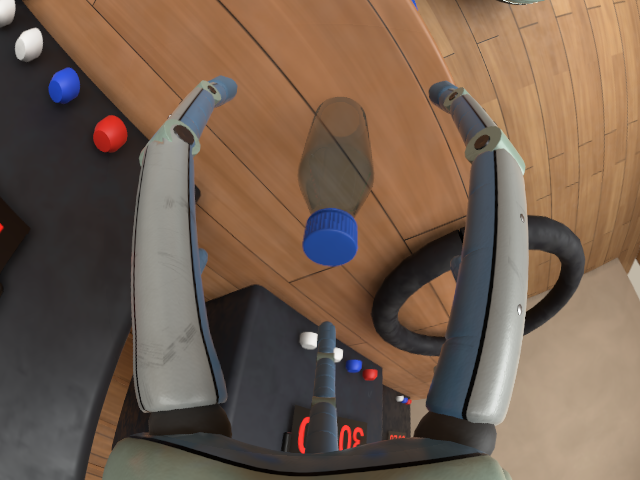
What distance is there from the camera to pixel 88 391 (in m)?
0.164

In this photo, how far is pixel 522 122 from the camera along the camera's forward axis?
0.952 m

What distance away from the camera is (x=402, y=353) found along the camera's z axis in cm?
77.7

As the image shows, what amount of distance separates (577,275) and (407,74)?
498 mm

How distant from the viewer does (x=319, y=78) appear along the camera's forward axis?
26.2 centimetres

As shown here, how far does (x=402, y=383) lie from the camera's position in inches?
41.21

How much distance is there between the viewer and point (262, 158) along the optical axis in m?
0.343

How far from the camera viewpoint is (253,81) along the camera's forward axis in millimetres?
268

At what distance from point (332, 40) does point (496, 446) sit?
2481mm

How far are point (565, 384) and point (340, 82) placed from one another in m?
2.477

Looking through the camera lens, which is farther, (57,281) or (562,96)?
(562,96)

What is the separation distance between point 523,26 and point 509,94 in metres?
0.323

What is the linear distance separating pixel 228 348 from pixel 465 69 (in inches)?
48.29

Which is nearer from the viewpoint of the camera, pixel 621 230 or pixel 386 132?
pixel 386 132

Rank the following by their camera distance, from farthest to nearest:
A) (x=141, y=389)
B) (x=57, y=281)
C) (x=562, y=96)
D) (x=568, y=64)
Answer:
1. (x=562, y=96)
2. (x=568, y=64)
3. (x=57, y=281)
4. (x=141, y=389)

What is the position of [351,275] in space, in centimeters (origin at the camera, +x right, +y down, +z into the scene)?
(5.8, 6.6, 50.5)

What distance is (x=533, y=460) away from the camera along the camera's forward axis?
3.598 ft

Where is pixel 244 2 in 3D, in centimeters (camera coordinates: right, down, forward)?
(-7.7, -24.3, 20.0)

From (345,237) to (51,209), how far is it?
0.295m

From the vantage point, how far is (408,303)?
562mm

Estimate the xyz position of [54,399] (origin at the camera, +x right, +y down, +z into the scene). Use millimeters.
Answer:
(-235, 141, 131)

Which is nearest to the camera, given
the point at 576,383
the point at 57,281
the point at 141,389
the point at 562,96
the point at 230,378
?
the point at 141,389

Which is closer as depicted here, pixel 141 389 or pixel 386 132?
pixel 141 389
